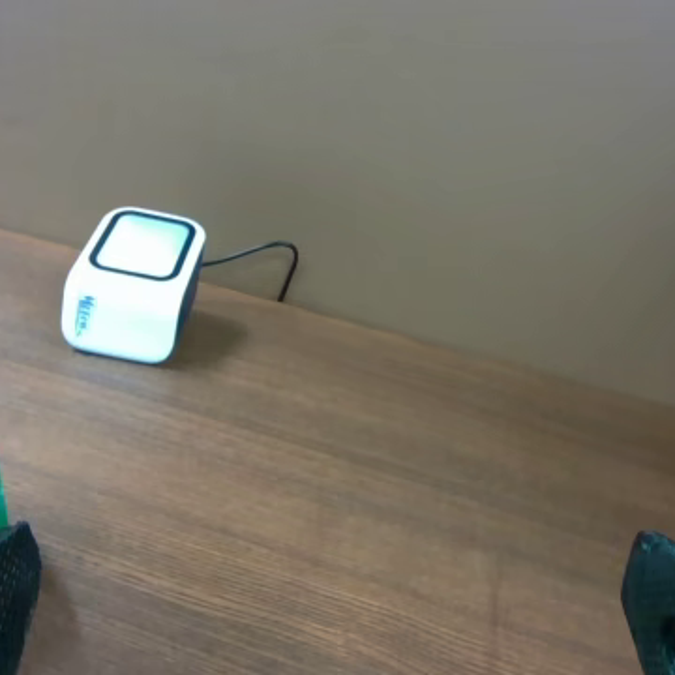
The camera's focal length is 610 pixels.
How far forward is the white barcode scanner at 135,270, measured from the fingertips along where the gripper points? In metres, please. ~0.377 m
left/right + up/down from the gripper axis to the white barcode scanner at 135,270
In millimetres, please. Left: 155 mm, then down: 79 mm
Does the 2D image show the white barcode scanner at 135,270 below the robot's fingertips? No
